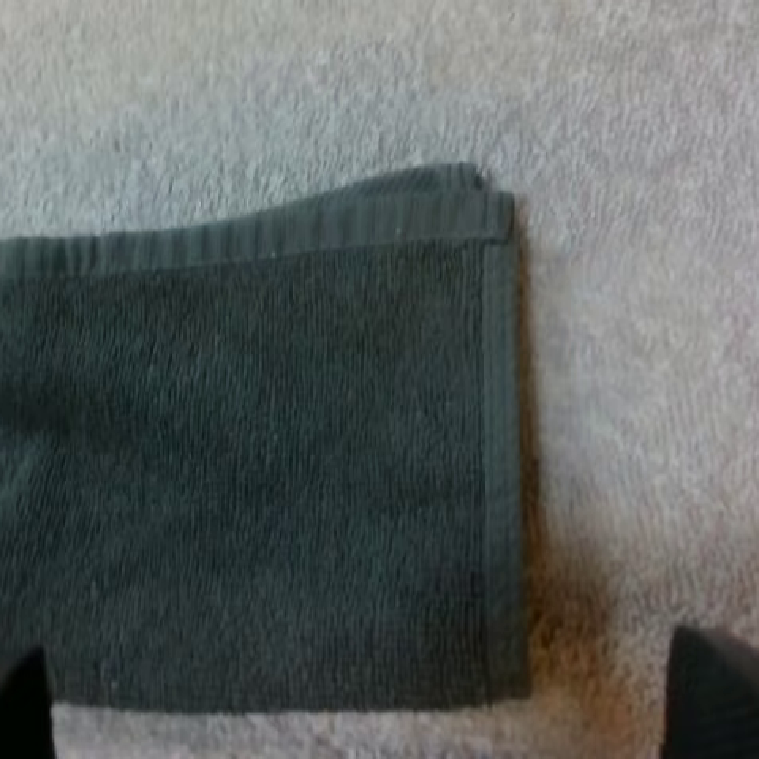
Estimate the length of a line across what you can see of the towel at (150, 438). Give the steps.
Real size ≈ 15.0 cm
Opposite edges: (145, 233), (158, 708)
Apparent size = √((158 − 145)² + (708 − 233)²) = 475 px
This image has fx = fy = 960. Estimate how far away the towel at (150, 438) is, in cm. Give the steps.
Depth = focal length × real size / apparent size = 960 × 15.0 / 475 = 30.3 cm
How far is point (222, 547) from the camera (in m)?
0.284
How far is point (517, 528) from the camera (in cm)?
25.4
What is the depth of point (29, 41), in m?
0.365
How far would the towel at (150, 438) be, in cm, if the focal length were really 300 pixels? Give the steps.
Depth = focal length × real size / apparent size = 300 × 15.0 / 475 = 9.5 cm
